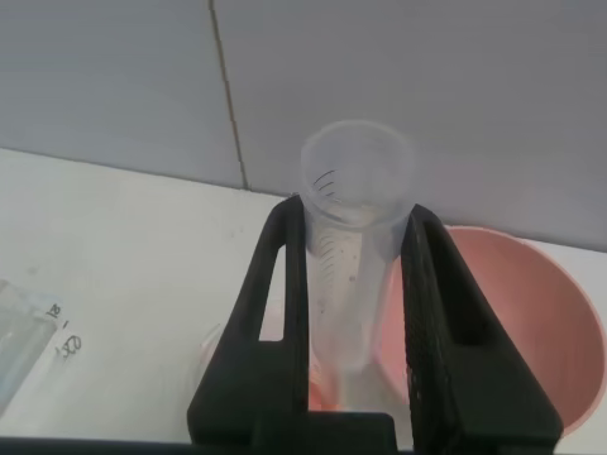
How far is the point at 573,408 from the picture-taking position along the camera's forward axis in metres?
0.232

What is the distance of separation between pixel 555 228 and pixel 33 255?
0.484 metres

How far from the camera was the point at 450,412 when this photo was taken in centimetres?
6.8

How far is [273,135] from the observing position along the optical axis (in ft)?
1.201

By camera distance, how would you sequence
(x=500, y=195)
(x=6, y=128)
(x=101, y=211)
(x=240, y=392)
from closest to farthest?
(x=240, y=392) < (x=500, y=195) < (x=101, y=211) < (x=6, y=128)

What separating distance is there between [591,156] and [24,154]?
0.565m

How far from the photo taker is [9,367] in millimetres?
314

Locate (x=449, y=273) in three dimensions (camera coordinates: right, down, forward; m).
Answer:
(0.034, 0.011, 0.095)

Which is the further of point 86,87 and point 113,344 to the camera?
point 86,87

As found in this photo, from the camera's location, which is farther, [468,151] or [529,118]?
[468,151]

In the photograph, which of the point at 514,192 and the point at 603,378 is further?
the point at 514,192

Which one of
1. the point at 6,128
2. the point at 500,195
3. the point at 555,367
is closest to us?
the point at 555,367

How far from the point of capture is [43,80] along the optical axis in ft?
1.255

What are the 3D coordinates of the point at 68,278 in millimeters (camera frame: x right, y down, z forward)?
(-209, 46, 372)

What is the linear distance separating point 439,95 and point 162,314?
11.00 inches

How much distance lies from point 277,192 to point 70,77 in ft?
0.697

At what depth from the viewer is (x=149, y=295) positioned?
358mm

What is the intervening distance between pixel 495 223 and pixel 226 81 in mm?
271

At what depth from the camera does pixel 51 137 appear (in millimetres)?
444

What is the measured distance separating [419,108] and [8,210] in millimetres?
412

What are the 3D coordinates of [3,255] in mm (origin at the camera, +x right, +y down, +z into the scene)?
(-280, 27, 390)

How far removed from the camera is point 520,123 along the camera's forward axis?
295mm

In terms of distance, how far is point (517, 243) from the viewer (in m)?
0.293
